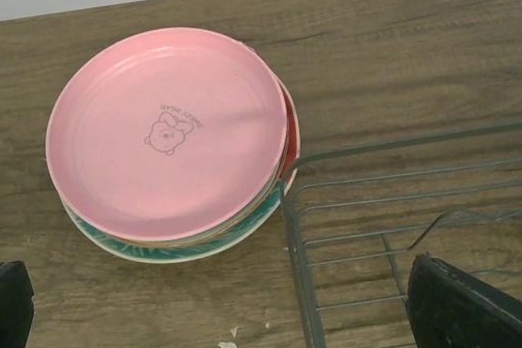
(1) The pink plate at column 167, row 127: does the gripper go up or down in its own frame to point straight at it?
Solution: It's down.
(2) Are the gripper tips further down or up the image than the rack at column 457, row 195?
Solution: The gripper tips are further down in the image.
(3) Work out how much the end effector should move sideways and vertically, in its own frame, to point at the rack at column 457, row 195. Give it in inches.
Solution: Shift 7.7 inches right and 4.3 inches down.
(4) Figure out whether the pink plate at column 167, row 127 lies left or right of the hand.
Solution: My answer: left.
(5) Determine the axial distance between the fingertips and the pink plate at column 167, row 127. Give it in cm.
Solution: It's 25.4 centimetres.
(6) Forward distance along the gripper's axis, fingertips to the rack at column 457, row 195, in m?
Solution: Approximately 0.205 metres.
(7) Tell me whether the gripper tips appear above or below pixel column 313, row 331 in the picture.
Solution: In the picture, the gripper tips are above pixel column 313, row 331.
